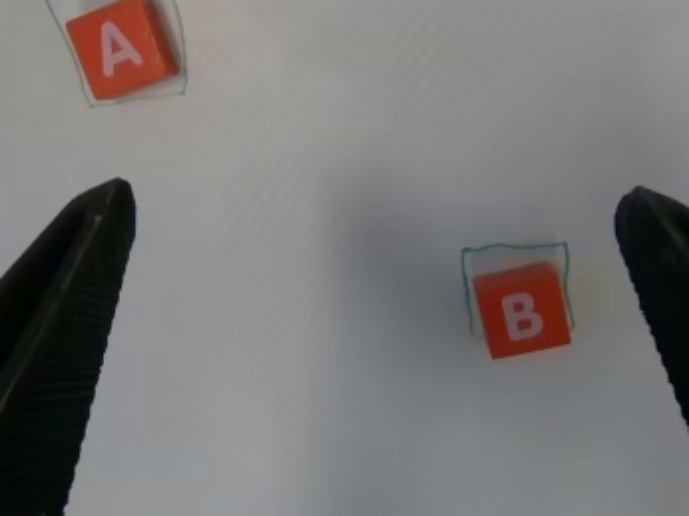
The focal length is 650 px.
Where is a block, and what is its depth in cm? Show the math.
Location: (118, 34)
Edges: (82, 64), (163, 31)
Size in pixels = √((163 - 82)² + (64 - 31)²) = 87 px
Physical size ≈ 3.2 cm
Distance = focal length × physical size / size in pixels = 650 × 3.2 / 87 = 23.9 cm
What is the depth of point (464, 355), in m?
0.256
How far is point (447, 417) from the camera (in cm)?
26.2
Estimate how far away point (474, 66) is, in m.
0.233
